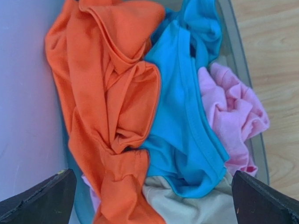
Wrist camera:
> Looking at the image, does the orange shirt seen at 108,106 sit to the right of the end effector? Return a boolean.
false
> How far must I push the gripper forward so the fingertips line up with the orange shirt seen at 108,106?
approx. 17.7 centimeters
